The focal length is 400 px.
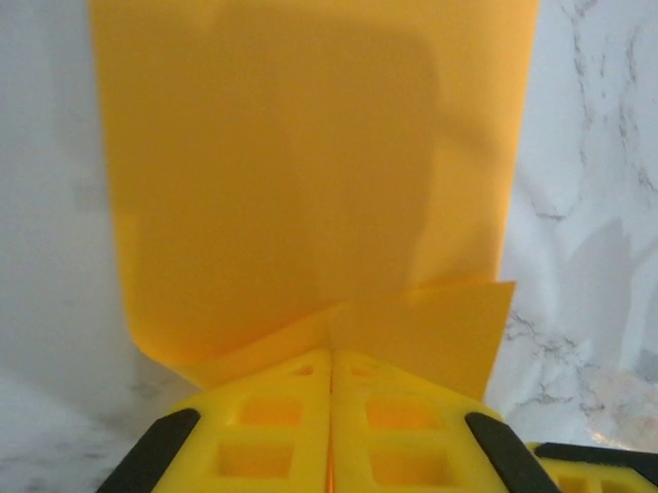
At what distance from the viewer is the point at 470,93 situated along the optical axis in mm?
100

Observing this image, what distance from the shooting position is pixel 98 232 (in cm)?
6.3

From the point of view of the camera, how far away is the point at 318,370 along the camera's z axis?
0.079 metres

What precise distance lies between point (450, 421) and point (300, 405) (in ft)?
0.079

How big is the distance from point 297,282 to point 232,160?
0.093ft

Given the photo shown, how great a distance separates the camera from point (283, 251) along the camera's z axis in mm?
81

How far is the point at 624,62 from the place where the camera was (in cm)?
13.7

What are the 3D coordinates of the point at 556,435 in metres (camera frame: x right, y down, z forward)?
(0.100, 0.083, 0.174)

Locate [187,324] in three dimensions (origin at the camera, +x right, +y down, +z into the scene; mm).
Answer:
(-26, 15, 74)

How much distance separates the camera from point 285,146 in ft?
0.251

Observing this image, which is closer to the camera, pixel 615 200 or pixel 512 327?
pixel 512 327

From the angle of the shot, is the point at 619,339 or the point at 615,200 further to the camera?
the point at 619,339

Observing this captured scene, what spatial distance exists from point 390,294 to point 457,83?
2.11 inches

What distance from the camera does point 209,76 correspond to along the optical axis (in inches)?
2.61

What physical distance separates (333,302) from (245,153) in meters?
0.038

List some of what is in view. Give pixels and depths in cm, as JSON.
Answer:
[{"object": "orange paper", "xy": [308, 186], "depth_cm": 8.1}]

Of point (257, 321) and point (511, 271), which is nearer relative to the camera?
point (257, 321)

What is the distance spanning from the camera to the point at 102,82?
0.059 metres
